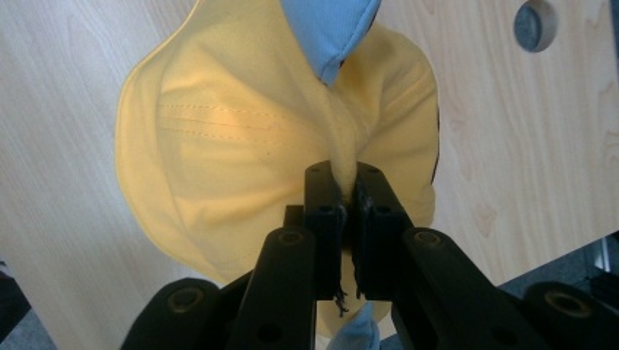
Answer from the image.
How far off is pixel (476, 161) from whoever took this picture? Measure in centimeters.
It's about 32.1 centimeters away.
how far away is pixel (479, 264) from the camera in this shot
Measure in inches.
That's 13.5 inches.
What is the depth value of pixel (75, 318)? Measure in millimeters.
The camera is 272 millimeters from pixel (75, 318).
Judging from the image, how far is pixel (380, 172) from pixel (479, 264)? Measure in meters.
About 0.306 meters.
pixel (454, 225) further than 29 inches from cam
no
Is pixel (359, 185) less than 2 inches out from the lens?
no
